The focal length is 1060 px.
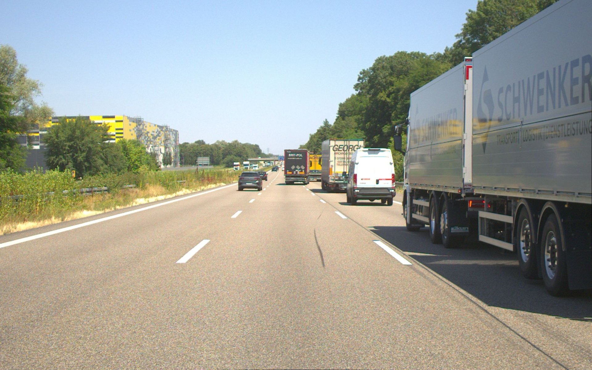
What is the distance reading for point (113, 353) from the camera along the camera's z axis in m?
8.94

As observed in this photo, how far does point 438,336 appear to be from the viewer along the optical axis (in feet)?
32.5

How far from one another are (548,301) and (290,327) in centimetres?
380

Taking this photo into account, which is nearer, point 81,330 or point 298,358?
point 298,358

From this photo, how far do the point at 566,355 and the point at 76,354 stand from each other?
13.5 feet

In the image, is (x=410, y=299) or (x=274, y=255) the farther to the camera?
(x=274, y=255)

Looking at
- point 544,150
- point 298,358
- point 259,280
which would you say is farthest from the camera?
point 259,280

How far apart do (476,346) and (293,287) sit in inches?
192

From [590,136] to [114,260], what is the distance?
9.10 meters

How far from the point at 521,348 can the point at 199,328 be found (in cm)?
308

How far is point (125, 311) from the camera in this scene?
37.4 feet

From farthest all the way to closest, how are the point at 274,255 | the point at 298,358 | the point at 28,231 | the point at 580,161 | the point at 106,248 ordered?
the point at 28,231 → the point at 106,248 → the point at 274,255 → the point at 580,161 → the point at 298,358

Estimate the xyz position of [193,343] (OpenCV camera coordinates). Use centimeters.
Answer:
(-90, 144, 944)

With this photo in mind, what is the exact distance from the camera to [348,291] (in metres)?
13.6

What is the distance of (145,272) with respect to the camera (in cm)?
1580

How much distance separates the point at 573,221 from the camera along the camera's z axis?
12.4m

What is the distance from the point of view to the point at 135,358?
8680 millimetres

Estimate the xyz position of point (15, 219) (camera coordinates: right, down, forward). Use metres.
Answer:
(-7.39, 1.02, 28.01)

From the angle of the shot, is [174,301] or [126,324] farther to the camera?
[174,301]

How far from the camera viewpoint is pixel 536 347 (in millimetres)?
9312

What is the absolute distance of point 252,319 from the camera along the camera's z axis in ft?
36.1

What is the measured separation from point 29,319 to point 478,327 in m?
4.55

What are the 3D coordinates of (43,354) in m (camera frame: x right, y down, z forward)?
(-2.10, 1.44, 8.83)
